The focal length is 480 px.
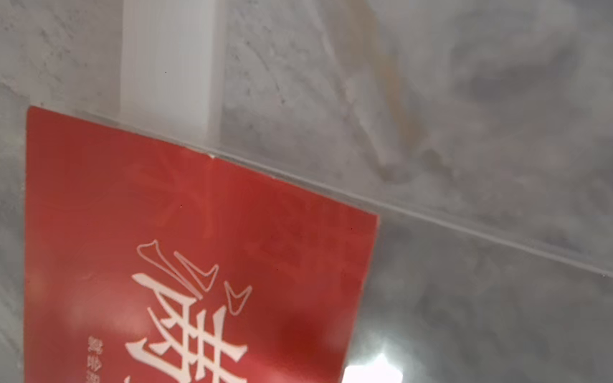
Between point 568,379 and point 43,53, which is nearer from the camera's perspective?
point 568,379

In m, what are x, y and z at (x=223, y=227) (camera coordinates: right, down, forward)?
(-0.022, 0.008, 0.121)

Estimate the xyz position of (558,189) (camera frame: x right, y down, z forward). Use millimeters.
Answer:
(46, 0, 93)

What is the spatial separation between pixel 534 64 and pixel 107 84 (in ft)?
0.34

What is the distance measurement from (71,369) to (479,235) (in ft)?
0.42

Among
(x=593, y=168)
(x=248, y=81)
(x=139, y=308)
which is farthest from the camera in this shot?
(x=139, y=308)

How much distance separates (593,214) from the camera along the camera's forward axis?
92mm

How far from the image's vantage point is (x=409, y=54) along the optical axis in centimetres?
9.8

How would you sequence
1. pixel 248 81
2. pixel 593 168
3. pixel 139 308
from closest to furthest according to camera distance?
pixel 593 168, pixel 248 81, pixel 139 308

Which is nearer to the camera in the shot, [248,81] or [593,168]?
[593,168]

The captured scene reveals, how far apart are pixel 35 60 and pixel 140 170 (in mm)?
47

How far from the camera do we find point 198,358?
0.427 ft

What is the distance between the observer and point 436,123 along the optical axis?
99 millimetres

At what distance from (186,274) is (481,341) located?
0.07 m

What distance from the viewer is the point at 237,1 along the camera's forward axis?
10.9cm

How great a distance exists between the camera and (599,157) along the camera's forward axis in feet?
0.29

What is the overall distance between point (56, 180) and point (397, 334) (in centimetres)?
10.4

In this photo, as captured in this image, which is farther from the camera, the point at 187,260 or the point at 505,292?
the point at 187,260

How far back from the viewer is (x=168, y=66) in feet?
0.39

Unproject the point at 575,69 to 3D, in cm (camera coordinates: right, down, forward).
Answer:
(4.6, -2.0, 8.9)

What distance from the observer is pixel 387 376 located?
114 millimetres

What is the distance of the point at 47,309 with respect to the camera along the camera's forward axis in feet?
0.48

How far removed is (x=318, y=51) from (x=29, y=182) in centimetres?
9.9
